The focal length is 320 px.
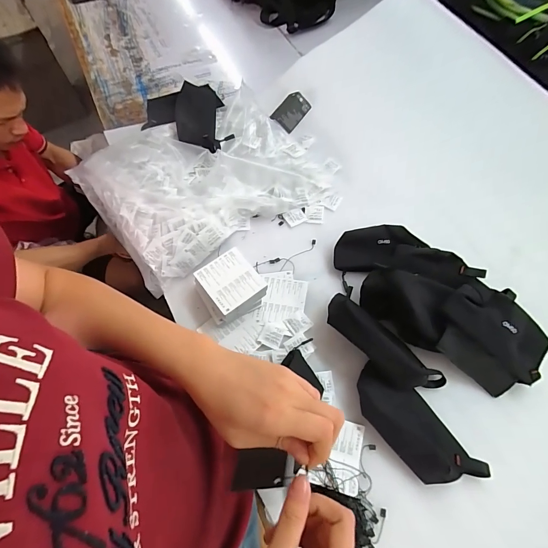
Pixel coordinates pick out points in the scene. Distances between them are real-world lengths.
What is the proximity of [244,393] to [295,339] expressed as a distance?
31.5 centimetres

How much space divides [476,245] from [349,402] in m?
1.022

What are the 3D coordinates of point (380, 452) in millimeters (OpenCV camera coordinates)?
(163, 273, 490)

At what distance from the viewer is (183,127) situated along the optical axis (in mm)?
684

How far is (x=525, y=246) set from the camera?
1203mm

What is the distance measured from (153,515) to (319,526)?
0.125m

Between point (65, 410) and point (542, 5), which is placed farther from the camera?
point (542, 5)

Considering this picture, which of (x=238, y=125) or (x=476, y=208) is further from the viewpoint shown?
(x=476, y=208)

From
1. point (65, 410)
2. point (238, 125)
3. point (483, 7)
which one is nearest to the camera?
point (65, 410)

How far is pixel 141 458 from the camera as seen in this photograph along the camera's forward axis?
228mm

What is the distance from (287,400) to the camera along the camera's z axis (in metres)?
0.247

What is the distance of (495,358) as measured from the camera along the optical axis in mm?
514

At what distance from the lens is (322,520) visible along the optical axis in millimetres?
250

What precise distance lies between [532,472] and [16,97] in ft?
3.715

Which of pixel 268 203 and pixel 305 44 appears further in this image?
pixel 305 44

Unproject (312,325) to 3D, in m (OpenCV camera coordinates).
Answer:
(0.069, 0.093, 0.573)

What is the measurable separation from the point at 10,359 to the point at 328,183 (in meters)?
0.656

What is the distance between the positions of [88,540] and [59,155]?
1085 mm

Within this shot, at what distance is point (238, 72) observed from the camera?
49.44 inches

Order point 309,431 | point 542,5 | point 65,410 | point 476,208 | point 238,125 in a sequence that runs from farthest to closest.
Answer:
point 476,208, point 542,5, point 238,125, point 309,431, point 65,410

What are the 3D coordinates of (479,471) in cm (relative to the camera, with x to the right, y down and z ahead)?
(30.1, 29.0, 46.9)

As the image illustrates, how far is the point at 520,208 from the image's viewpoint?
1.174 meters

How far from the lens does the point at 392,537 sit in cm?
44.6
